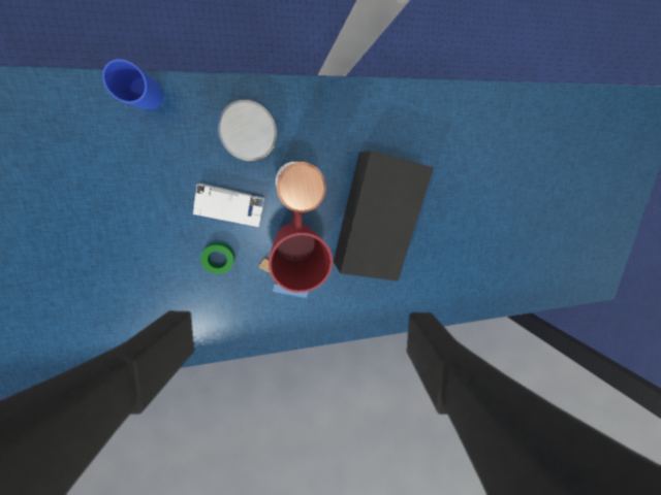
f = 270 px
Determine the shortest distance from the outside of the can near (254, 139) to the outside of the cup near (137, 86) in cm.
Around 8 cm
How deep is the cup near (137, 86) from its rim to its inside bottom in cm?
Around 6 cm
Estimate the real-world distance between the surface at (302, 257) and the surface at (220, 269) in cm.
Around 15 cm
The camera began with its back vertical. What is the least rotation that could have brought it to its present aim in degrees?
Around 69 degrees
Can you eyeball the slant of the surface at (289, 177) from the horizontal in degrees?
Around 1 degree
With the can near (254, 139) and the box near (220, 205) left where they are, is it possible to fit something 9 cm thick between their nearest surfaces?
No
